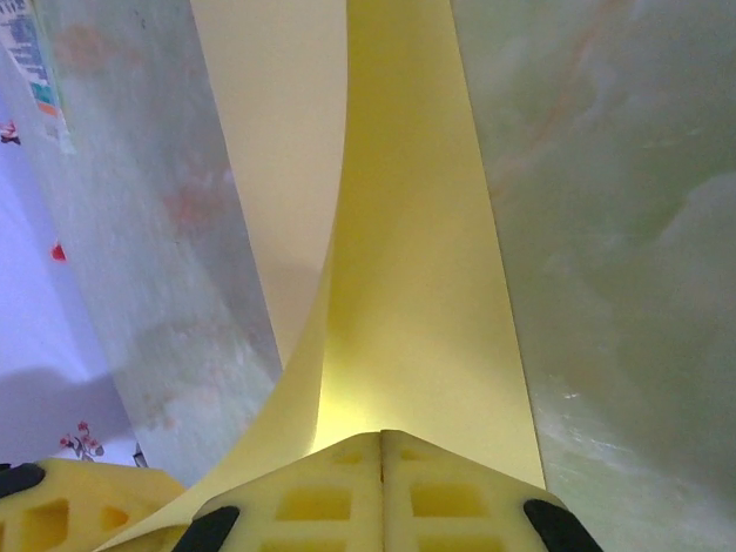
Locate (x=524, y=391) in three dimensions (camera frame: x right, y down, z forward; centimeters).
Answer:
(3.5, 2.6, 10.1)

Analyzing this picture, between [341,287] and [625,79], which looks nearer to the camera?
[625,79]

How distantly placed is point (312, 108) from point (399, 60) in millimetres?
35

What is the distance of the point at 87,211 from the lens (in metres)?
0.39

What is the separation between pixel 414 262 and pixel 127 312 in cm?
35.9

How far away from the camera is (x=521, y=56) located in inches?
3.10

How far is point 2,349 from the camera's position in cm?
60.7

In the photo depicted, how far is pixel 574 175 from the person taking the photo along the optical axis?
0.08 meters

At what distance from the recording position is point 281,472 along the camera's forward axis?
74mm

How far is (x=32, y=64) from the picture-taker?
34.6 cm

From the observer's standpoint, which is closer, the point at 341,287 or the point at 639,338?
the point at 639,338

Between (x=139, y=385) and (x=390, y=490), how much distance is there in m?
0.47

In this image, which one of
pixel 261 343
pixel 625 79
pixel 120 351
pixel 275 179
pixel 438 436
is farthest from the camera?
pixel 120 351

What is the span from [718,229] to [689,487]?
0.05 metres

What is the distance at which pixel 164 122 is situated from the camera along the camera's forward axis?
206mm

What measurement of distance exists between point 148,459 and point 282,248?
21.57 inches

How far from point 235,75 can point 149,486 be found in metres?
0.12

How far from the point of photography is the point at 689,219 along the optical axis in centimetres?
6.7

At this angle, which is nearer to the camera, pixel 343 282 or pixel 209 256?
pixel 343 282

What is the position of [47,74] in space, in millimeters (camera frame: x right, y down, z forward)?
(-235, -148, 334)

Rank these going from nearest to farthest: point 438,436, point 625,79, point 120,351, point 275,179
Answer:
point 625,79 < point 438,436 < point 275,179 < point 120,351

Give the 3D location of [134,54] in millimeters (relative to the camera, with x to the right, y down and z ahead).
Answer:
(-107, -101, 208)

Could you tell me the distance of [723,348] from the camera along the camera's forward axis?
0.07m
